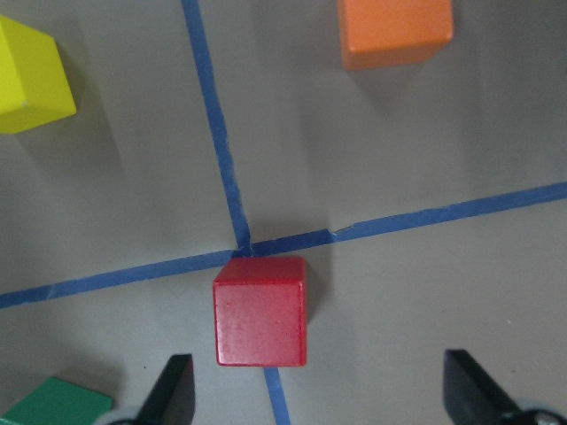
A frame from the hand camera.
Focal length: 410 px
In this image, the depth of the point at column 209, row 367 is roughly 11 inches.
The point at column 407, row 197 lies at roughly 10 inches from the camera.
From the lens, the point at column 419, row 253 is about 10 inches away.
A straight line from the point at column 407, row 197 to the point at column 344, row 408 would be 6 inches long.
The distance between the lens and the point at column 311, row 155 is 10 inches.
The distance separating the point at column 236, row 75 and the point at column 209, row 367 is roughly 7 inches.
The estimated distance from the point at column 11, row 411 to the point at column 419, row 253 is 11 inches.
